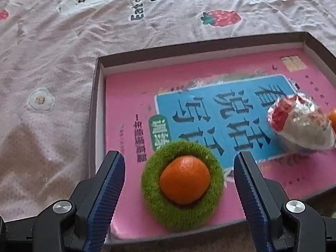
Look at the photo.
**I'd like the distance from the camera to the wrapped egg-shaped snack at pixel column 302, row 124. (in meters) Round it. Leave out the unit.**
0.20

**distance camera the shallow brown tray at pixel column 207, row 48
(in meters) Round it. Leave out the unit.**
0.34

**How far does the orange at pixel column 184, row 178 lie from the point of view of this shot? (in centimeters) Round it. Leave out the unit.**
19

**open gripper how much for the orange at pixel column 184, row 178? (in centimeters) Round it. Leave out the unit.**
4

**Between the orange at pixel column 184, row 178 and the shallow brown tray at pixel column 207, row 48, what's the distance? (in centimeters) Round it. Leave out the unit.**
20

